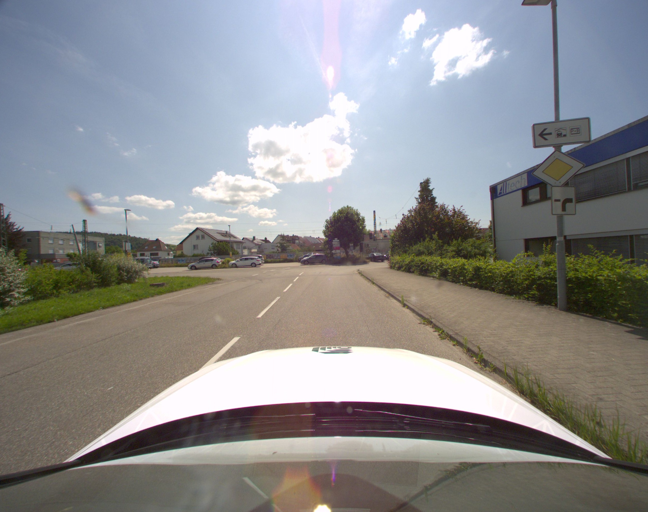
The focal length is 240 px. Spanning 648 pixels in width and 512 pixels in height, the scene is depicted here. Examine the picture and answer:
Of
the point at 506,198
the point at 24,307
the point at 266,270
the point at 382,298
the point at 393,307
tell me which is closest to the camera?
the point at 393,307

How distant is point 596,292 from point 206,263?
3646cm

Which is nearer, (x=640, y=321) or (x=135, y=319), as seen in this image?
(x=640, y=321)

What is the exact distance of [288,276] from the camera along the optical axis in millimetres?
19214

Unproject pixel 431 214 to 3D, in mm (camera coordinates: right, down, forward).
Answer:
(9069, -3538, 21463)

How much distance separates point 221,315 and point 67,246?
101m

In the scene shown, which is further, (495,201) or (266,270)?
(266,270)

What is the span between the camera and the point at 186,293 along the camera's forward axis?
12095mm

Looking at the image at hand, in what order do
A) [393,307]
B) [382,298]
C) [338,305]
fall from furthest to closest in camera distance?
1. [382,298]
2. [338,305]
3. [393,307]

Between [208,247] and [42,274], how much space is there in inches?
2331

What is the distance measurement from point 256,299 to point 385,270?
11435mm

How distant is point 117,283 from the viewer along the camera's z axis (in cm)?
1741

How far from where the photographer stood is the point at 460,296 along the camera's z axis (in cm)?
720

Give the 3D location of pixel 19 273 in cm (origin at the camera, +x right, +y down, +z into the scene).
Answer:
(-1273, 77, 1000)

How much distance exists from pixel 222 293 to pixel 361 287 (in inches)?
258

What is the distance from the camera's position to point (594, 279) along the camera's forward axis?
4.77 meters

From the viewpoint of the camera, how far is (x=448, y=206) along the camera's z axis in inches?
755

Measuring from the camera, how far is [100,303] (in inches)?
377

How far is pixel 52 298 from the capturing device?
449 inches

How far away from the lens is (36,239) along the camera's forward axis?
64941 mm

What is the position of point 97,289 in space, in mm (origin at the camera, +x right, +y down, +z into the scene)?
(-13799, 2037, 14479)

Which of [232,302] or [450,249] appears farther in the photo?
[450,249]

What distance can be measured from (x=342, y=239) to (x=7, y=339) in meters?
34.2
